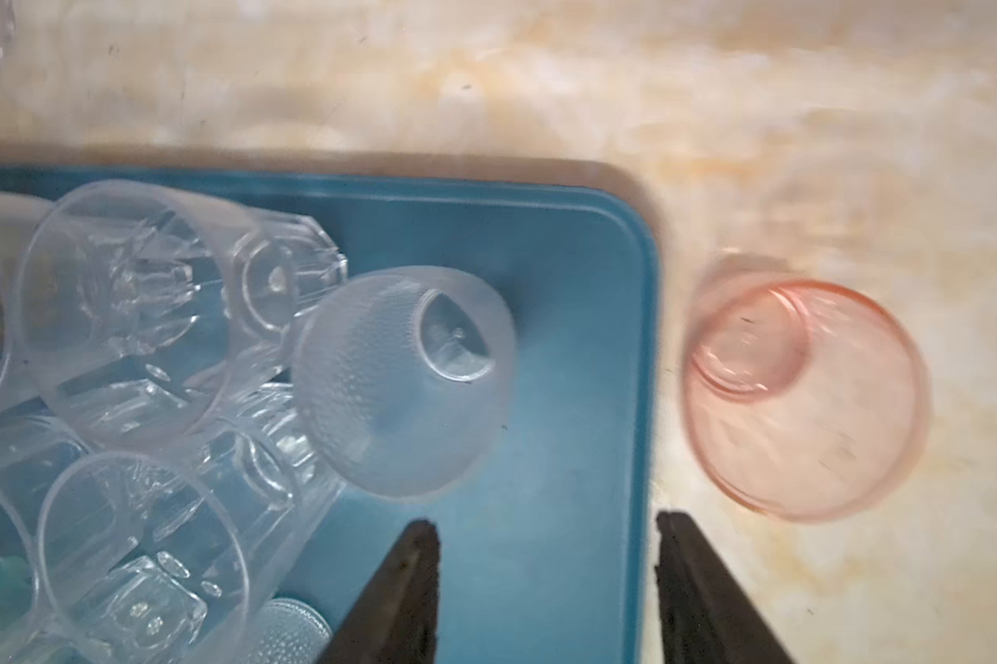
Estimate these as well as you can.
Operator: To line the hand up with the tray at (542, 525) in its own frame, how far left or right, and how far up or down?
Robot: Left by 2 millimeters; down by 138 millimeters
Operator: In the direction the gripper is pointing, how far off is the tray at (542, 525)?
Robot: Roughly 119 millimeters
